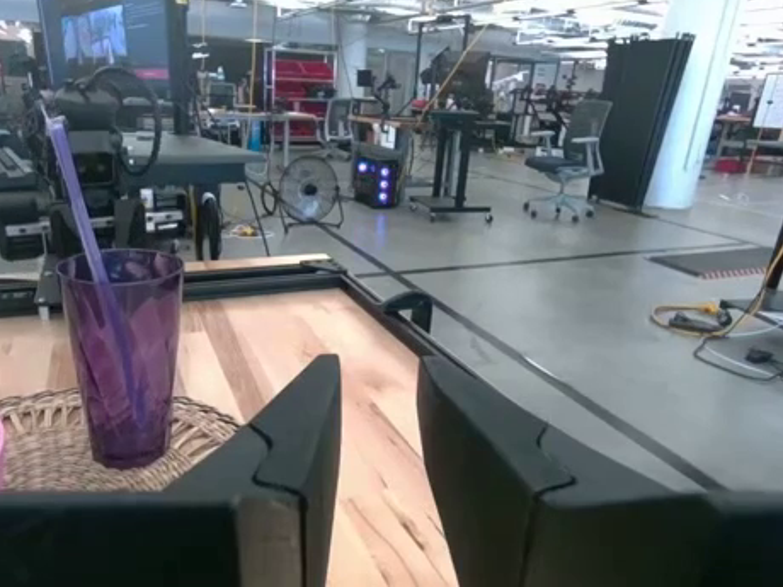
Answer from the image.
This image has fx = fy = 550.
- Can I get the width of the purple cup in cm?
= 6.9
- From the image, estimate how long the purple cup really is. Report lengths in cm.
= 16.6
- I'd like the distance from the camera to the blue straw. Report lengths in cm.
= 37.4
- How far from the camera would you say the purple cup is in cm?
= 40.2
